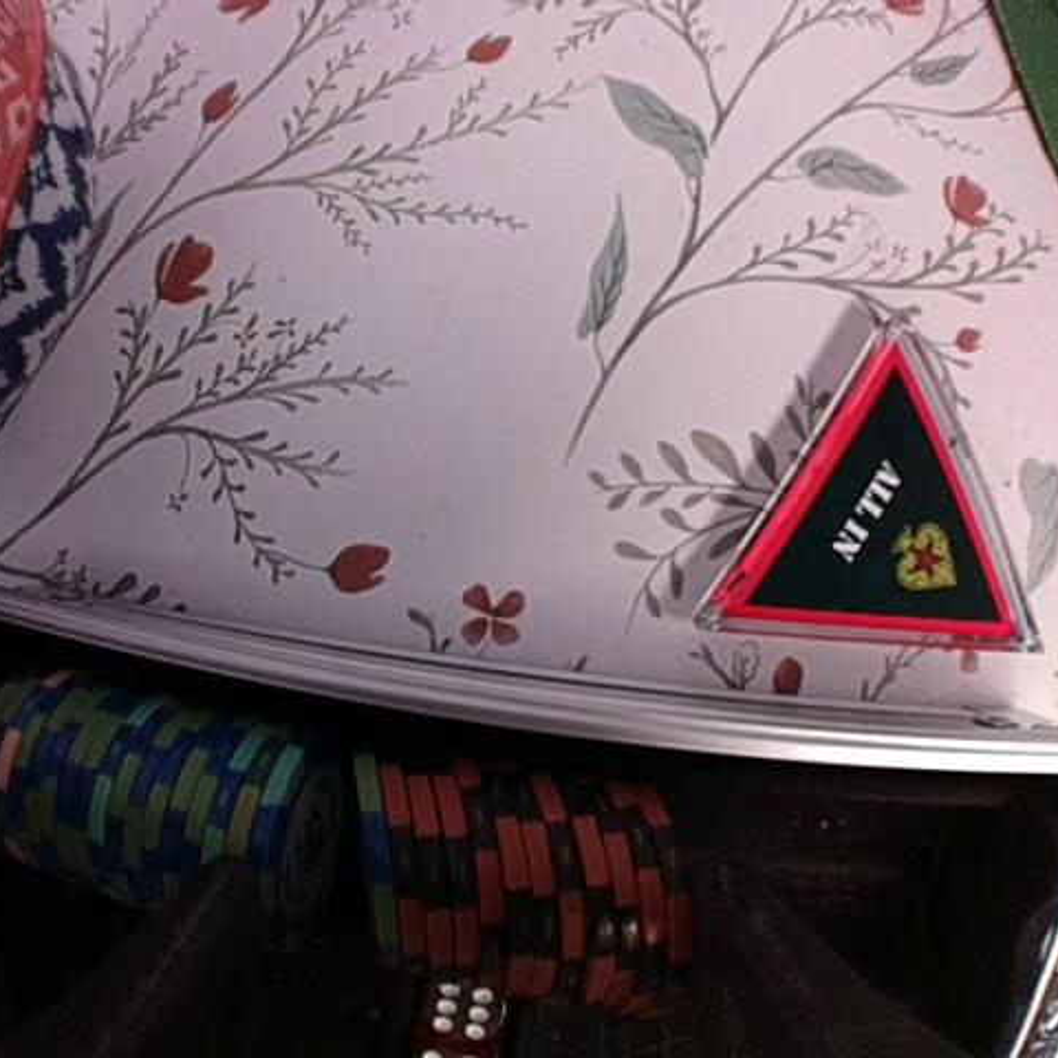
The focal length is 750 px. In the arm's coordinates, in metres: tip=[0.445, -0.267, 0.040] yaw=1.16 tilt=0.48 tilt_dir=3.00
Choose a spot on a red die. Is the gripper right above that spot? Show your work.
Red die: pixel (459, 1021)
Going straight down, the gripper lands at: (476, 898)
Error right in the picture ≈ -0.006 m
Error up in the picture ≈ -0.036 m
Picture right, in the arm's axes = (cos(yaw), sin(yaw)) = (cos(1.16), sin(1.16)) = (0.399, 0.917)
Picture up, in the arm's axes = (-sin(yaw), cos(yaw)) = (-0.917, 0.399)
Move = error right * picture right + error up * picture up = -0.006 * (0.399, 0.917) + (-0.036) * (-0.917, 0.399) = (0.031, -0.020) m
Goal = tip + move = (0.445, -0.267) + (0.031, -0.020) = (0.476, -0.287) m
Distance to move = sqrt(0.031^2 + (-0.020)^2) = 0.037 m
Lined up (within 0.02 m)? 0.037 >= 0.02, so no
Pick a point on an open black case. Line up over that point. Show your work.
Open black case: pixel (501, 717)
Going straight down, the gripper lands at: (476, 898)
Error right in the picture ≈ 0.002 m
Error up in the picture ≈ 0.025 m
Picture right, in the arm's axes = (cos(yaw), sin(yaw)) = (cos(1.16), sin(1.16)) = (0.399, 0.917)
Picture up, in the arm's axes = (-sin(yaw), cos(yaw)) = (-0.917, 0.399)
Move = error right * picture right + error up * picture up = 0.002 * (0.399, 0.917) + 0.025 * (-0.917, 0.399) = (-0.022, 0.012) m
Goal = tip + move = (0.445, -0.267) + (-0.022, 0.012) = (0.423, -0.255) m
Distance to move = sqrt((-0.022)^2 + 0.012^2) = 0.025 m
Lined up before moving (within 0.02 m)? 0.025 >= 0.02, so no
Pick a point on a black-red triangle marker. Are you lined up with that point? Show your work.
Black-red triangle marker: pixel (871, 521)
Going straight down, the gripper lands at: (476, 898)
Error right in the picture ≈ 0.066 m
Error up in the picture ≈ 0.052 m
Picture right, in the arm's axes = (cos(yaw), sin(yaw)) = (cos(1.16), sin(1.16)) = (0.399, 0.917)
Picture up, in the arm's axes = (-sin(yaw), cos(yaw)) = (-0.917, 0.399)
Move = error right * picture right + error up * picture up = 0.066 * (0.399, 0.917) + 0.052 * (-0.917, 0.399) = (-0.021, 0.081) m
Goal = tip + move = (0.445, -0.267) + (-0.021, 0.081) = (0.424, -0.186) m
Distance to move = sqrt((-0.021)^2 + 0.081^2) = 0.084 m
Lined up (within 0.02 m)? 0.084 >= 0.02, so no
